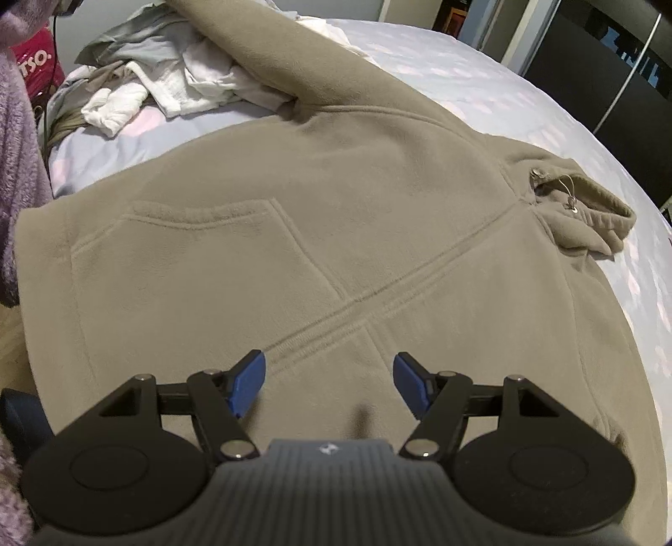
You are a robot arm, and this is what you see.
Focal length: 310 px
### the depth at pixel column 414, row 306 in centimeters? Number only.
24.5

### For this image, determine the depth of pixel column 380, row 204. (Unit: centimeters) Number only.
29.0

### Pixel column 375, row 248 and pixel column 325, row 113: which of them is farther from the lens?
pixel column 325, row 113

### Camera-to-pixel column 122, row 113 range in centimeters? Number only.
31.7

### Compute the depth of pixel column 432, row 281 in camera coordinates. (Unit: centimeters) Number only.
26.1

### Looking at this photo, what's the depth of pixel column 235, row 283 in centimeters? Number only.
22.6

